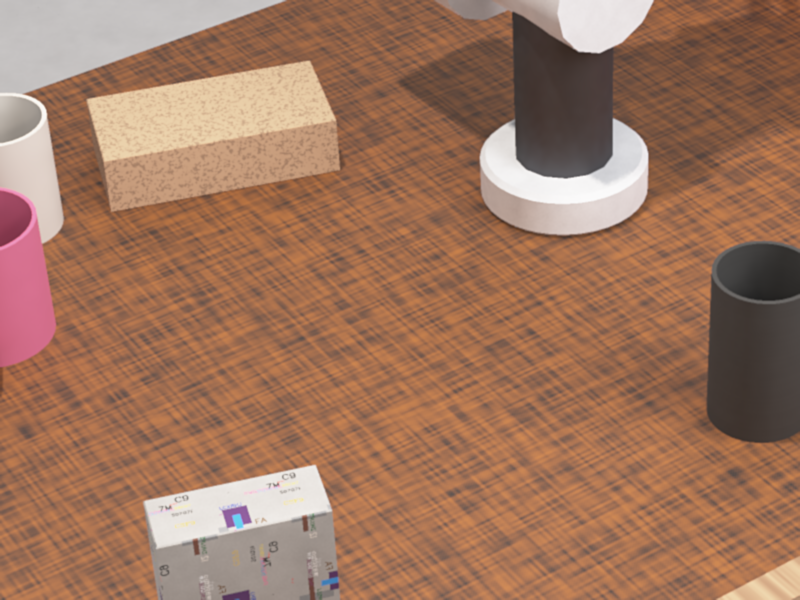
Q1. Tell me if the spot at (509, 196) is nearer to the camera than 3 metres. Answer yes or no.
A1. Yes

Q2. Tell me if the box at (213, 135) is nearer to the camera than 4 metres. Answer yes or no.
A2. Yes

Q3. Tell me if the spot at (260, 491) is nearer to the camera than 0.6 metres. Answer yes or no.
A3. No

